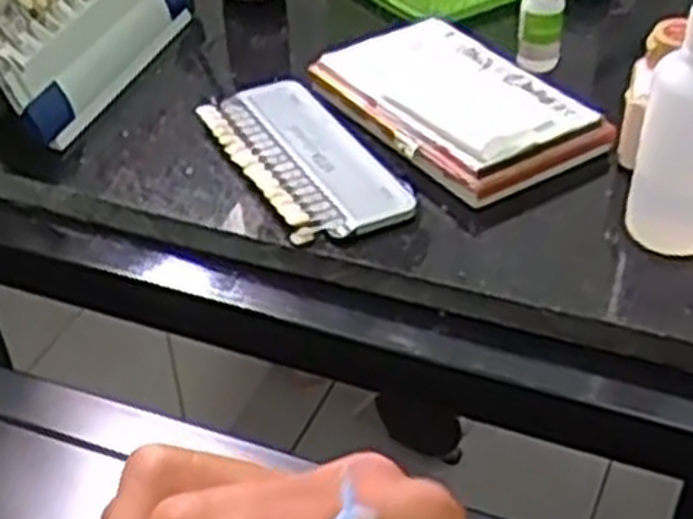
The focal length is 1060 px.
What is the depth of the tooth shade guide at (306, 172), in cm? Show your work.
Opposite edges: (197, 109), (415, 214)
Physical span ≈ 12.9 cm
Span in pixels = √((415 - 197)² + (214 - 109)²) = 242 px
Depth = focal length × physical span / span in pixels = 1060 × 12.9 / 242 = 56.5 cm
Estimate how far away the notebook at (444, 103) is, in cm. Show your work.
Opposite edges: (310, 66), (616, 134)
Physical span ≈ 17.2 cm
Span in pixels = √((616 - 310)² + (134 - 66)²) = 313 px
Depth = focal length × physical span / span in pixels = 1060 × 17.2 / 313 = 58.2 cm
